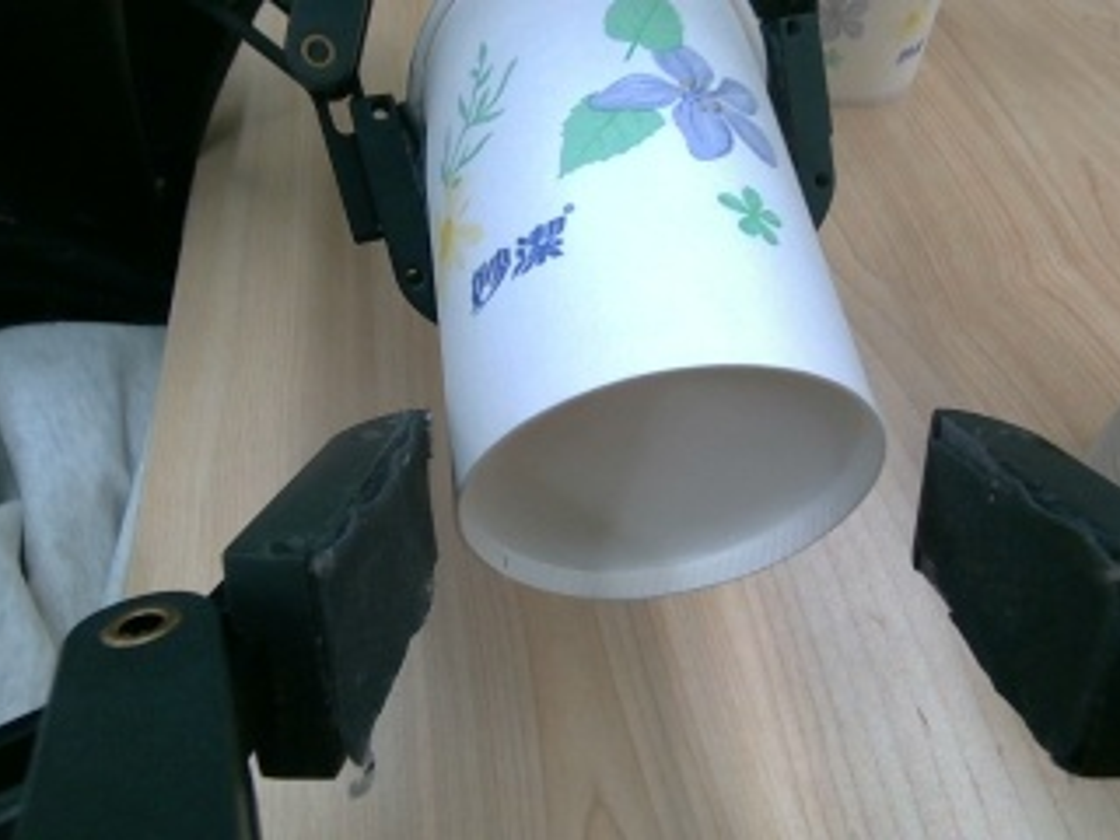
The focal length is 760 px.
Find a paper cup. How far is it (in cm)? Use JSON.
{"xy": [582, 323], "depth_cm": 8.8}
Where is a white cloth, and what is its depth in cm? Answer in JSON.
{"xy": [12, 407], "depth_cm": 27.7}
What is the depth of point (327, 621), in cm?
6.7
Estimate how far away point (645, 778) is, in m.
0.18
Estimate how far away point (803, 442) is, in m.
0.10
